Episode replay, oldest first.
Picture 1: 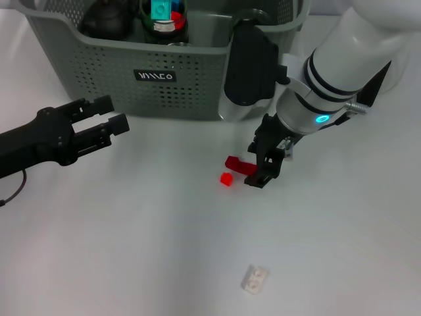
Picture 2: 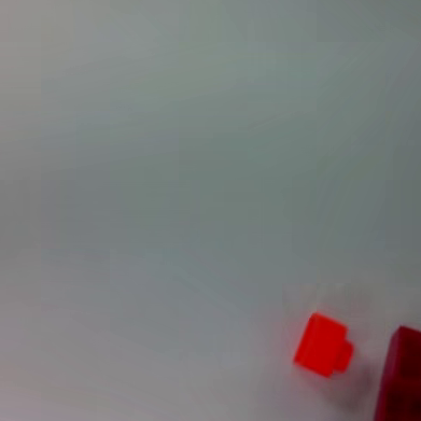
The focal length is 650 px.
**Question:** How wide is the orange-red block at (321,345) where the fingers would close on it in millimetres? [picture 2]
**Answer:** 16 millimetres

